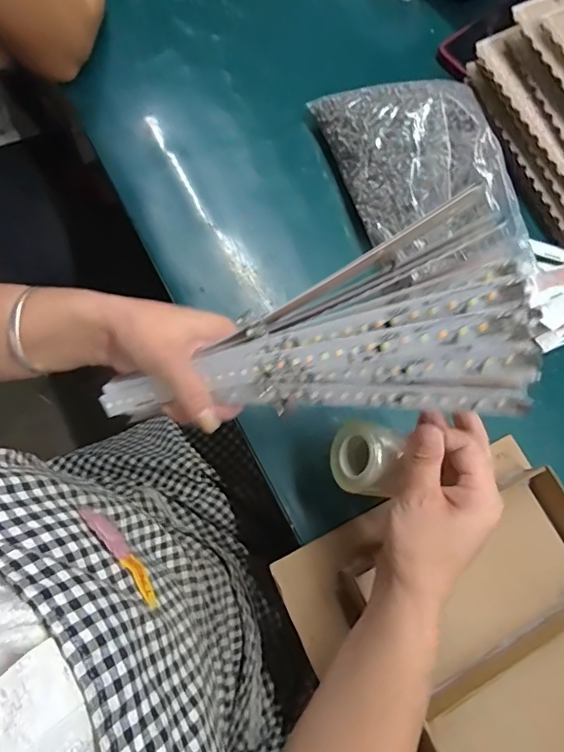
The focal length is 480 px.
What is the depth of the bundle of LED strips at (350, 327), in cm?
30.5
